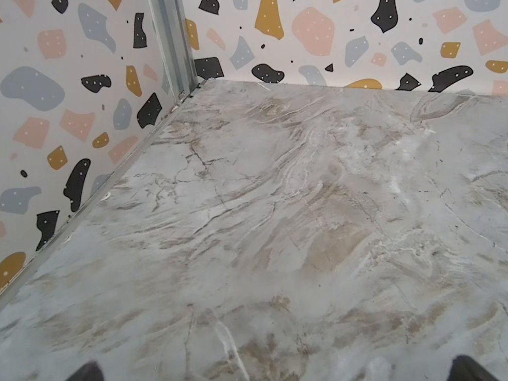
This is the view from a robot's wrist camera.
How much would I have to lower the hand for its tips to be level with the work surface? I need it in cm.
10.2 cm

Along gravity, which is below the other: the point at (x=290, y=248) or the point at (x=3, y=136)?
The point at (x=290, y=248)

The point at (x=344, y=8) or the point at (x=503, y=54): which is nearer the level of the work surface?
The point at (x=503, y=54)

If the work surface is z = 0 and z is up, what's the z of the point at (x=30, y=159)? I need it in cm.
2.8 cm

